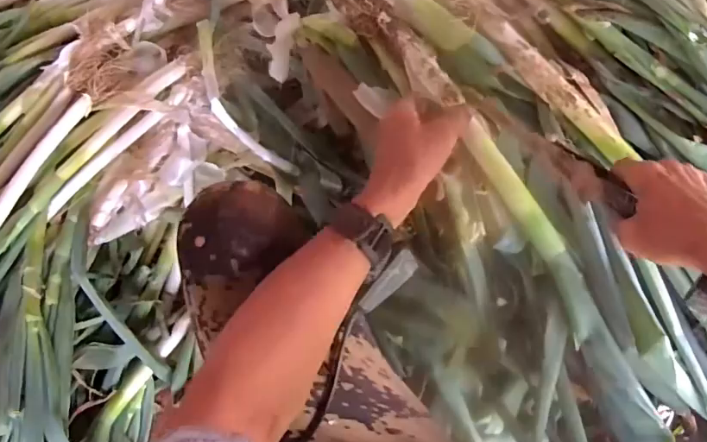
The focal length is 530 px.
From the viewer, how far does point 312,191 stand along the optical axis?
831mm

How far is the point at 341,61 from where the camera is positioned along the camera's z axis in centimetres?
58.9

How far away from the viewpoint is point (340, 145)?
0.88 m

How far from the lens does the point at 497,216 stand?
51.0 cm

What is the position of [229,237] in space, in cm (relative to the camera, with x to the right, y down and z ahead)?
(-9.7, 1.4, 40.4)

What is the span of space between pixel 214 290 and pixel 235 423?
0.12 meters

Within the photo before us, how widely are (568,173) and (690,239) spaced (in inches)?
5.35

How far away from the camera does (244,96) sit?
2.775 feet

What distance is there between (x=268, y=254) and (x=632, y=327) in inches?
12.87

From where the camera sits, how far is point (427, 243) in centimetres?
84.8

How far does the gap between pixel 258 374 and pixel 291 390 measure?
0.105ft

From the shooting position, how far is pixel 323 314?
400 mm

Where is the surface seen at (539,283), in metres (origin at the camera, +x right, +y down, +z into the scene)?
(0.176, 0.062, 0.487)

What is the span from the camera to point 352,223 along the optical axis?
40.8cm

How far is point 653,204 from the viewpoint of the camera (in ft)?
1.23

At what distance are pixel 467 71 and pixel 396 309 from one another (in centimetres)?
39.5

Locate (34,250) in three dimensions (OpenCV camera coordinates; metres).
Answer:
(-0.444, 0.050, 0.634)
